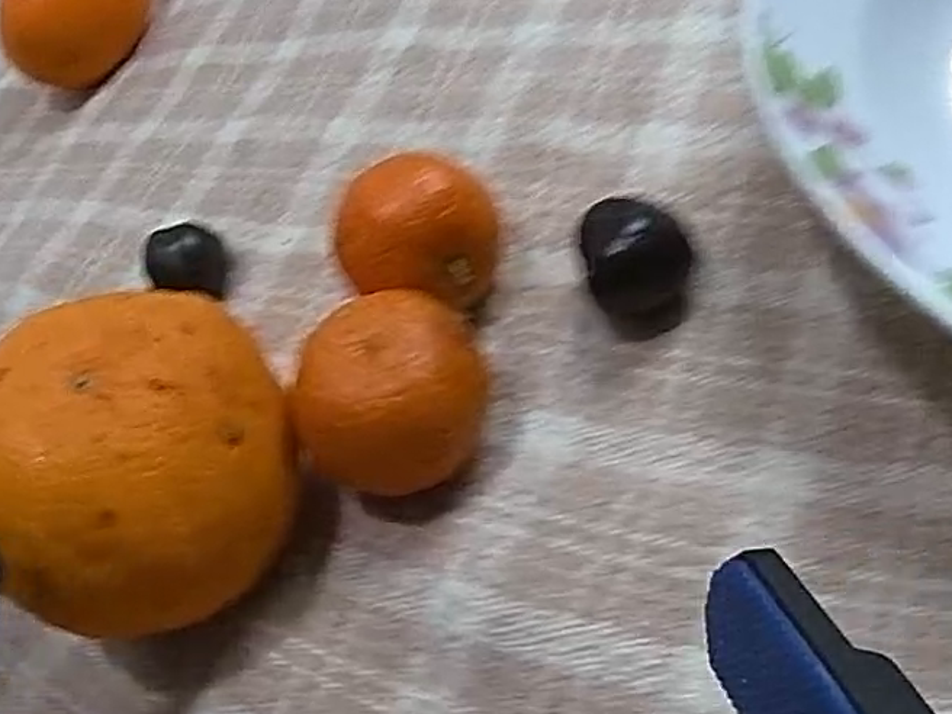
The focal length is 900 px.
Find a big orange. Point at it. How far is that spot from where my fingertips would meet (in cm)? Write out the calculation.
Where the fingertips would meet: pixel (352, 548), depth ≈ 12.9 cm
Big orange: pixel (121, 449), depth ≈ 15.2 cm
Forward = object depth - fingertip depth = 15.2 - 12.9 = 2.3 cm
Right of the fingertips ≈ -4.0 cm
Down from the fingertips ≈ -1.1 cm
Total distance = √(forward² + right² + down²) = √(2.3² + (-4.0)² + (-1.1)²) = 4.7 cm
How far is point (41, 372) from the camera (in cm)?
16.0
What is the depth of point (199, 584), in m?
0.157
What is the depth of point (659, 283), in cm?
16.5
